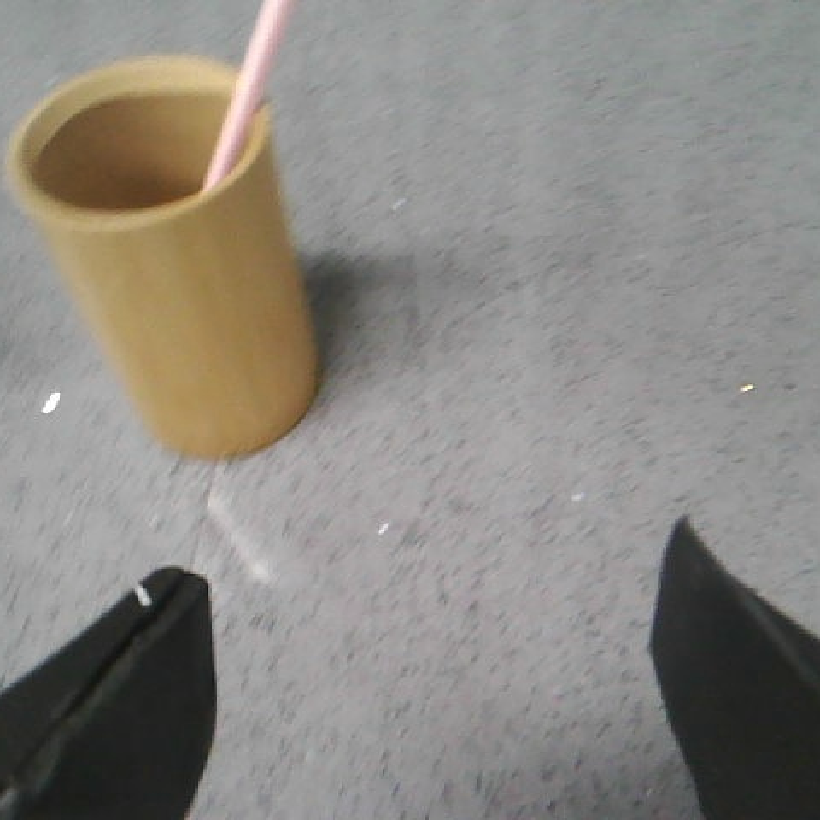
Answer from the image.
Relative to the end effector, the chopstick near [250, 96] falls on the left.
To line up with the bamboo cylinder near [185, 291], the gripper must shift left.
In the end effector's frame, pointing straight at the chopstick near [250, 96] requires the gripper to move up.
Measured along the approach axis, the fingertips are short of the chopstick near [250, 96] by 18.0cm.
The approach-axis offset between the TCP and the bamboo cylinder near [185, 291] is 16.5cm.
